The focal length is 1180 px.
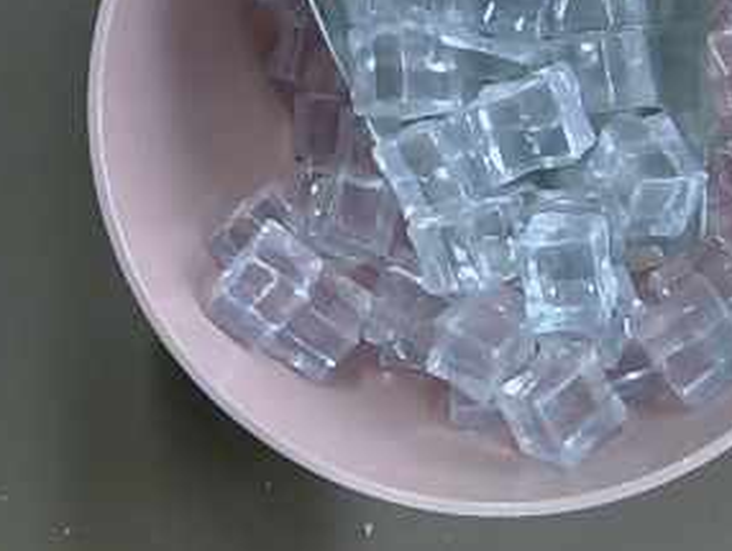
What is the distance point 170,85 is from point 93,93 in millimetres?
35

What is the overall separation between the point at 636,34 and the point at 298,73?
11.3cm

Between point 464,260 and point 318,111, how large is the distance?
8.5 cm

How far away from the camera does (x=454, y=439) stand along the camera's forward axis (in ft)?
1.084

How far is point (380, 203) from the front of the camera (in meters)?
0.326

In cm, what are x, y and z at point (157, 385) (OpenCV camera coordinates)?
(-6.8, 3.6, 39.4)

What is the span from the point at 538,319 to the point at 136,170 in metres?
0.110

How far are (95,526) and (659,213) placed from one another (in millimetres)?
216

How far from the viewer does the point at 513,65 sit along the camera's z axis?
0.295 m

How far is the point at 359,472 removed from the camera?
0.978 ft

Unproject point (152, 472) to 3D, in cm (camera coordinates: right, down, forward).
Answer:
(-7.0, 6.4, 39.6)

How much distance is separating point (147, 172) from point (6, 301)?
0.110 meters

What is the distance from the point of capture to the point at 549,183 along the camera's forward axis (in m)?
0.297

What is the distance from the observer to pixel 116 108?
0.298 meters

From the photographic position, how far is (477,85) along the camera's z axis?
11.70 inches

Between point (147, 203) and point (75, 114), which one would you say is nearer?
point (147, 203)

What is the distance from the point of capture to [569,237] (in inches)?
11.62

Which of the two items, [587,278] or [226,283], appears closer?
[587,278]

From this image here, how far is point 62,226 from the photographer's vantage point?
1.291 ft

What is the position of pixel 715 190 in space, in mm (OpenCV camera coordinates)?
(100, -24, 337)

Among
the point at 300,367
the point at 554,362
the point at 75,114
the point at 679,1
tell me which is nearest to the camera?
the point at 679,1

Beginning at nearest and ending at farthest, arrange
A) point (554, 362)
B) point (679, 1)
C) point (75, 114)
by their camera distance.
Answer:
point (679, 1), point (554, 362), point (75, 114)

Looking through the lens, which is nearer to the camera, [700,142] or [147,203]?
[700,142]
